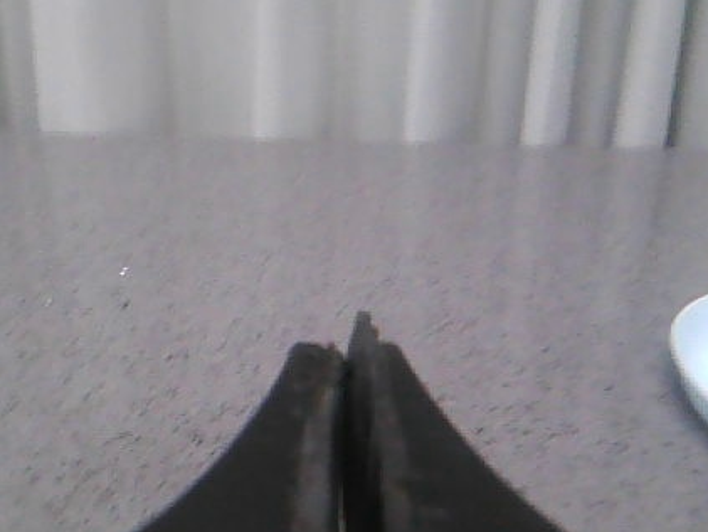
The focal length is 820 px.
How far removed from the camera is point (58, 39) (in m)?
0.67

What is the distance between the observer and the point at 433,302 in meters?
0.44

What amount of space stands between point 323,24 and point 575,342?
40.6 centimetres

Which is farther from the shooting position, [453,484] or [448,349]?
[448,349]

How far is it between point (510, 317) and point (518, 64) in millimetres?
370

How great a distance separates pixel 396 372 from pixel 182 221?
0.44 meters

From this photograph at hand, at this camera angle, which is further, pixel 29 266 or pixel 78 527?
pixel 29 266

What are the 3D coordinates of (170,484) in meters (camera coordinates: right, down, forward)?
(-0.065, 0.077, 0.299)

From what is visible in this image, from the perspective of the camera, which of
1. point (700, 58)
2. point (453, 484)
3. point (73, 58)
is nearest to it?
point (453, 484)

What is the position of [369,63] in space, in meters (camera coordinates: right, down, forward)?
(0.013, -0.180, 0.723)

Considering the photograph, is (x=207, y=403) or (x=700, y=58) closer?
(x=207, y=403)

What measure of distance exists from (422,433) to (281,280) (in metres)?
0.36

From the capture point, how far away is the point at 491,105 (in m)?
0.75

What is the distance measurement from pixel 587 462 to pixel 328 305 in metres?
0.16

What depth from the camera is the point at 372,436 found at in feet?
0.32

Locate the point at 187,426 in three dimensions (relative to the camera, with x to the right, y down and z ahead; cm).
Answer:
(-6.6, 6.3, 33.0)

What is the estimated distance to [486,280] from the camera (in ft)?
1.53

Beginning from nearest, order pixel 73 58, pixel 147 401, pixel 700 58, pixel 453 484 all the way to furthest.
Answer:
pixel 453 484, pixel 147 401, pixel 73 58, pixel 700 58

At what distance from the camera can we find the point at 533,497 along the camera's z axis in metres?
0.30

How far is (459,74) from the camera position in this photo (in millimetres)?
724

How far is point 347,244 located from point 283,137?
24.7 centimetres

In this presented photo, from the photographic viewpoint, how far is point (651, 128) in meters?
0.75

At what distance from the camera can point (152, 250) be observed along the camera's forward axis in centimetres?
48.4
